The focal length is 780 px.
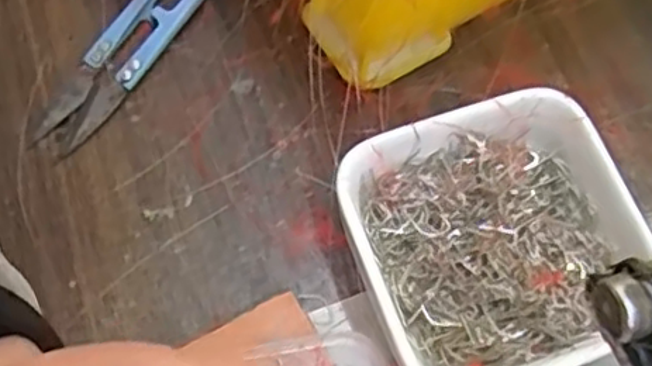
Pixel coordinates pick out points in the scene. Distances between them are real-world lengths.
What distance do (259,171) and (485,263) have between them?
8.1cm

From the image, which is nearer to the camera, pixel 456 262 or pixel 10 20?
pixel 456 262

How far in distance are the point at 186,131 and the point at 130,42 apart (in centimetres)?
3.8

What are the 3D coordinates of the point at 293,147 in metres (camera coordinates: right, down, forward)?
(-0.011, -0.012, 0.269)

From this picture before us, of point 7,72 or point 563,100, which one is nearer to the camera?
point 563,100

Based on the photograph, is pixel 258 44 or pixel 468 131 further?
pixel 258 44

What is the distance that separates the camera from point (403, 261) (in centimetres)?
24.2

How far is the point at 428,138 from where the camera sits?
244mm

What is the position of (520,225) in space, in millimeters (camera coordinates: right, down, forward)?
(57, 13, 232)

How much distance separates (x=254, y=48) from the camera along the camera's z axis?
281mm

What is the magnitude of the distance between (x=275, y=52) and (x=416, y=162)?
0.227 feet

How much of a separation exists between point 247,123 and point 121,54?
51 mm

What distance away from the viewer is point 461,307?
23.4cm

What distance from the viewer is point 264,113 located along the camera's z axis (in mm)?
274

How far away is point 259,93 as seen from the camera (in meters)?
0.28

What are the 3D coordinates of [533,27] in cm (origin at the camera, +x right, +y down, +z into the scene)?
(7.6, -5.7, 28.8)

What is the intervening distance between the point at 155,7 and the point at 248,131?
0.06m

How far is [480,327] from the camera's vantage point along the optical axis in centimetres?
23.0

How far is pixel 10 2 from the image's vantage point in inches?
11.23

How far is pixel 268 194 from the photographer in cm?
26.2
